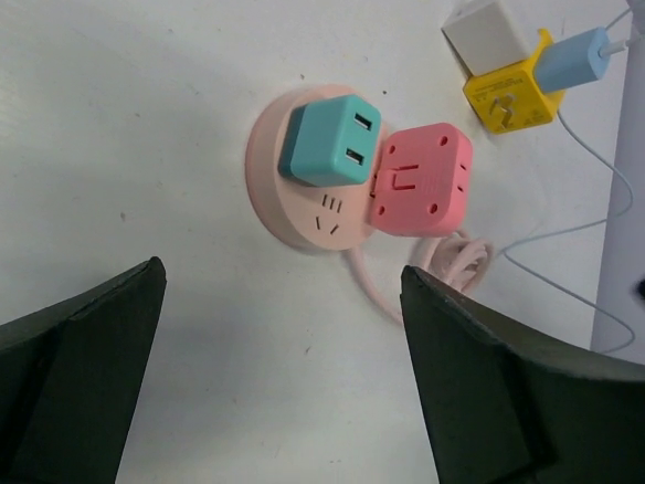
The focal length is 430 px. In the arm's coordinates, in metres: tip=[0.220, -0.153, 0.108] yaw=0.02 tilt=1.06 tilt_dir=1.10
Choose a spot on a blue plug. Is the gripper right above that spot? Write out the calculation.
Blue plug: at (571, 61)
Where the gripper would land: (164, 253)
Error right in the image ≈ 0.279 m
Error up in the image ≈ 0.142 m
Image right, in the arm's axes = (cos(yaw), sin(yaw)) = (cos(0.02), sin(0.02)) = (1.000, 0.020)
Image up, in the arm's axes = (-sin(yaw), cos(yaw)) = (-0.020, 1.000)
Move = error right × image right + error up × image up = 0.279 × (1.000, 0.020) + 0.142 × (-0.020, 1.000) = (0.276, 0.148) m
New position = tip + move = (0.220, -0.153) + (0.276, 0.148) = (0.496, -0.005) m
Length of the move = √(0.276² + 0.148²) = 0.313 m
Lined up (within 0.02 m)? 0.313 ≥ 0.02, so no
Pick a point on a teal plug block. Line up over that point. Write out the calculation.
Teal plug block: at (330, 145)
Where the gripper would land: (164, 253)
Error right in the image ≈ 0.052 m
Error up in the image ≈ 0.054 m
Image right, in the arm's axes = (cos(yaw), sin(yaw)) = (cos(0.02), sin(0.02)) = (1.000, 0.020)
Image up, in the arm's axes = (-sin(yaw), cos(yaw)) = (-0.020, 1.000)
Move = error right × image right + error up × image up = 0.052 × (1.000, 0.020) + 0.054 × (-0.020, 1.000) = (0.051, 0.055) m
New position = tip + move = (0.220, -0.153) + (0.051, 0.055) = (0.271, -0.098) m
Length of the move = √(0.051² + 0.055²) = 0.075 m
Already lined up (within 0.02 m)? 0.075 ≥ 0.02, so no
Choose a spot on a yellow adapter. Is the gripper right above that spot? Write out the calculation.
Yellow adapter: at (510, 103)
Where the gripper would land: (164, 253)
Error right in the image ≈ 0.288 m
Error up in the image ≈ 0.122 m
Image right, in the arm's axes = (cos(yaw), sin(yaw)) = (cos(0.02), sin(0.02)) = (1.000, 0.020)
Image up, in the arm's axes = (-sin(yaw), cos(yaw)) = (-0.020, 1.000)
Move = error right × image right + error up × image up = 0.288 × (1.000, 0.020) + 0.122 × (-0.020, 1.000) = (0.286, 0.128) m
New position = tip + move = (0.220, -0.153) + (0.286, 0.128) = (0.506, -0.025) m
Length of the move = √(0.286² + 0.128²) = 0.313 m
Lined up (within 0.02 m)? 0.313 ≥ 0.02, so no
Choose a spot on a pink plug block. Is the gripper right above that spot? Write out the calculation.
Pink plug block: at (421, 178)
Where the gripper would land: (164, 253)
Error right in the image ≈ 0.123 m
Error up in the image ≈ 0.044 m
Image right, in the arm's axes = (cos(yaw), sin(yaw)) = (cos(0.02), sin(0.02)) = (1.000, 0.020)
Image up, in the arm's axes = (-sin(yaw), cos(yaw)) = (-0.020, 1.000)
Move = error right × image right + error up × image up = 0.123 × (1.000, 0.020) + 0.044 × (-0.020, 1.000) = (0.122, 0.046) m
New position = tip + move = (0.220, -0.153) + (0.122, 0.046) = (0.342, -0.107) m
Length of the move = √(0.122² + 0.046²) = 0.130 m
Lined up (within 0.02 m)? 0.130 ≥ 0.02, so no
